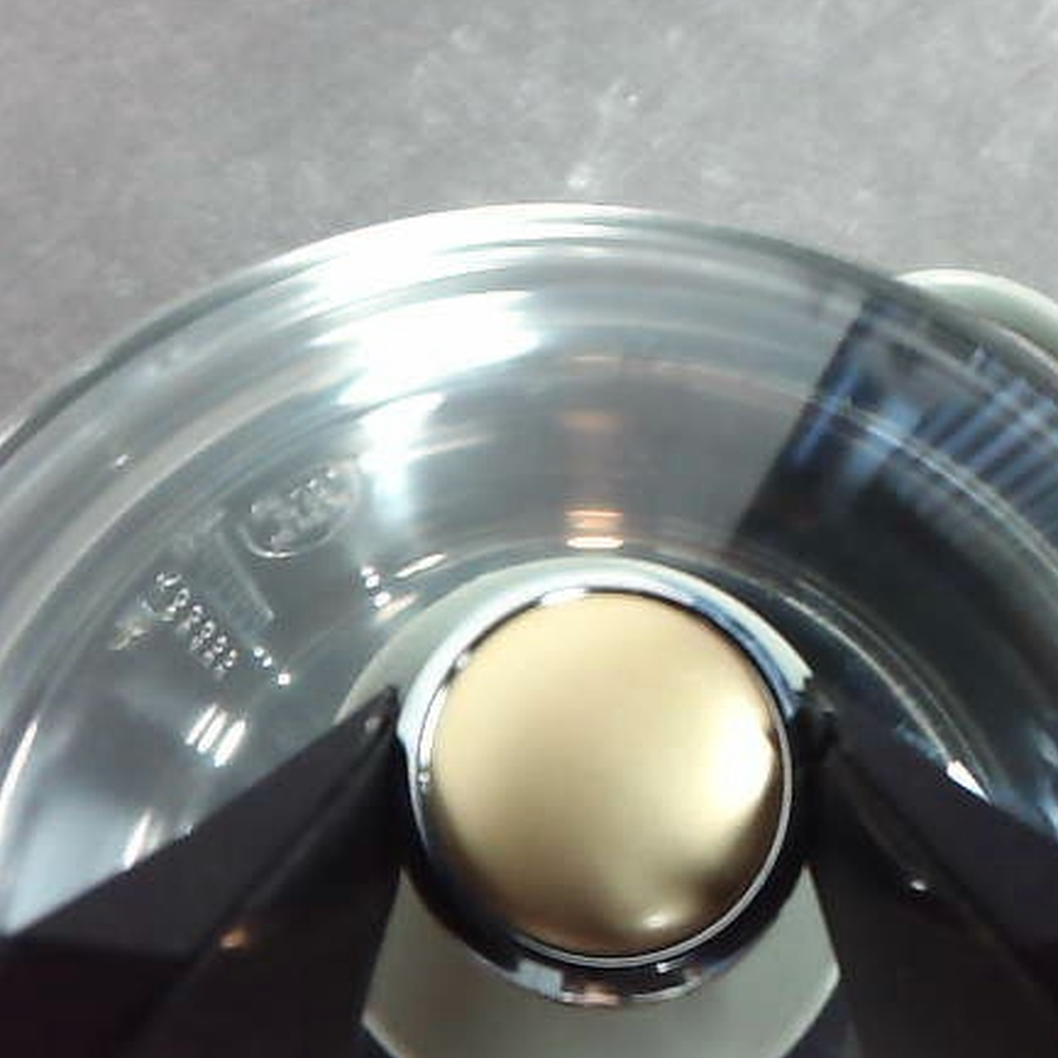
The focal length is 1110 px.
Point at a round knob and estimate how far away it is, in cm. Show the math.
Location: (609, 761)
Endpoints: (585, 956), (631, 595)
Size in pixels = √((631 - 585)² + (956 - 595)²) = 364 px
Physical size ≈ 3.4 cm
Distance from the camera = focal length × physical size / size in pixels = 1110 × 3.4 / 364 = 10.4 cm
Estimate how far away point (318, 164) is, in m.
0.418
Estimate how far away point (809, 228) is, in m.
0.409
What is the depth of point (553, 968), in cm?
10.1
